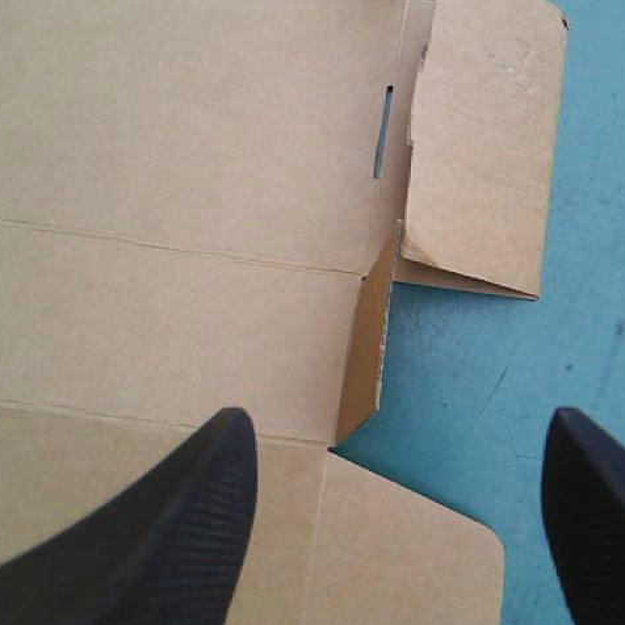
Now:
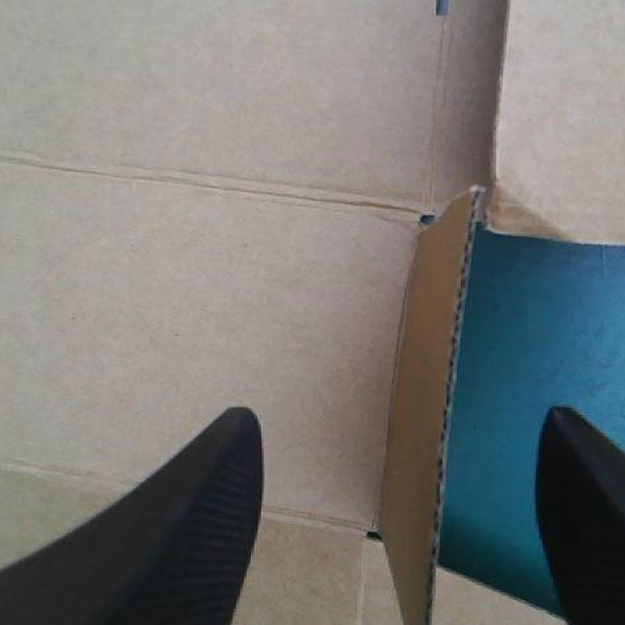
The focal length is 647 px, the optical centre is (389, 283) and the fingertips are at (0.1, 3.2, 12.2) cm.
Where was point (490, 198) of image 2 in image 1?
[403, 239]
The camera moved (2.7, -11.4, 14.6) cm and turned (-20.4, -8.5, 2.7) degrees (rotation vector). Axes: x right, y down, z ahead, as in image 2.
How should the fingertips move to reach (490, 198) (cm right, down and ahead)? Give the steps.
Match in image 1: (403, 239)
Lens distortion: small
Corrected for the turn = (403, 239) rotated by (20.4, 8.5, -2.7) degrees = (499, -15)
Parallax in y = -15 − 198 = -213 px
Pixels from centre = -15 − 283 = -298 px
Depth = (focal length × move down − pixels from centre × move ahead) ÷ parallax = (647 × (-11.4) − (-298) × 14.6) ÷ (-213) = (-7375.8 − (-4350.8)) ÷ (-213) = -3025 ÷ (-213) = 14.2 cm
Right of the camera = (x − centre x) × depth ÷ focal length = (490 − 389) × 14.2 ÷ 647 = 2.2 cm
Down from the camera = (y − centre y) × depth ÷ focal length = (198 − 283) × 14.2 ÷ 647 = -1.9 cm
From the fingertips = (right, down, depth) − fingertips = (2.2, -1.9, 14.2) − (0.1, 3.2, 12.2) = (2.1, -5.1, 2.0) cm
Between the fingers? no
